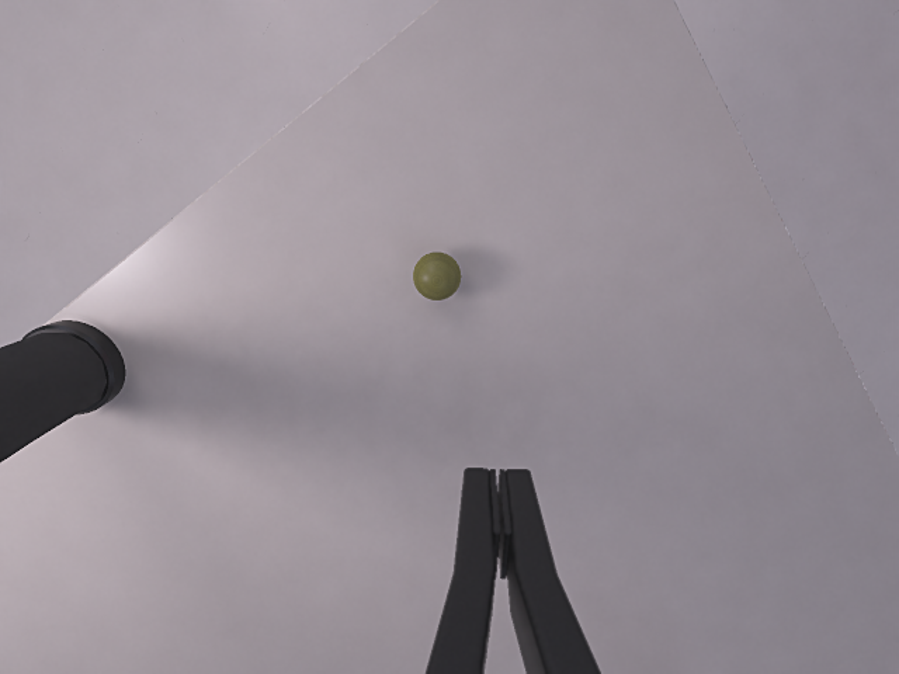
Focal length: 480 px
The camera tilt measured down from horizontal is 73°.
